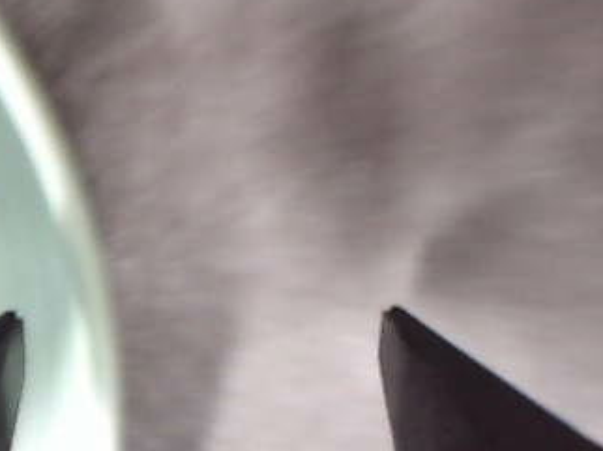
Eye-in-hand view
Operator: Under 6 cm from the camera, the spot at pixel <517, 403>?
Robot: no
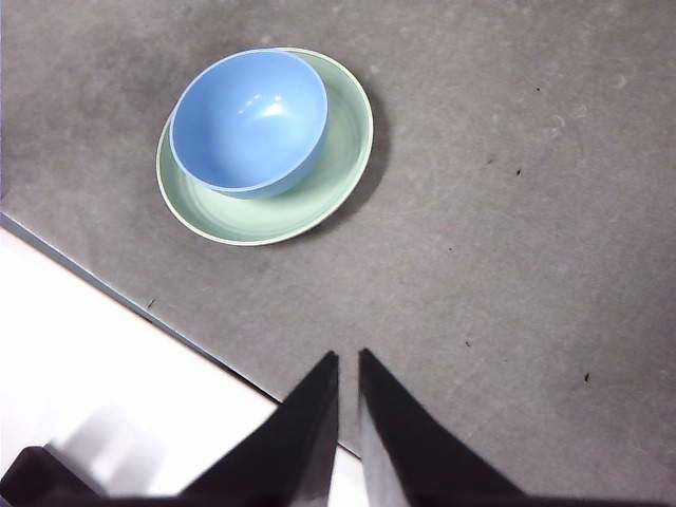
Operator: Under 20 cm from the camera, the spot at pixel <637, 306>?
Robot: no
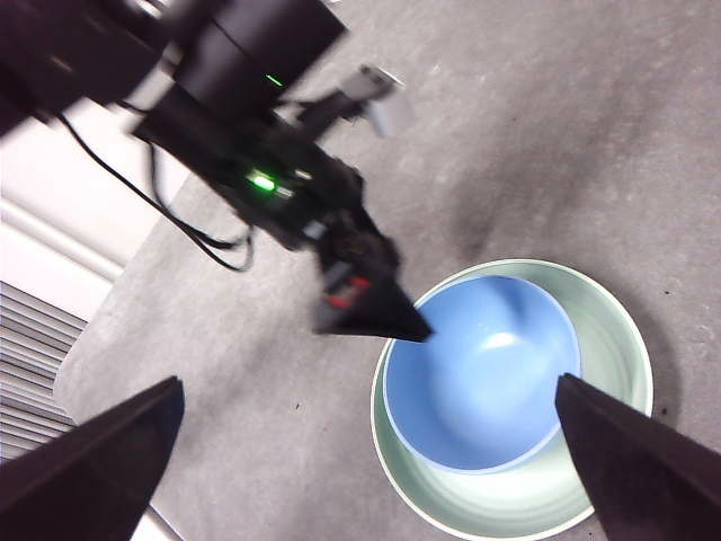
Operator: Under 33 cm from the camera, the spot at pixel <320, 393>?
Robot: no
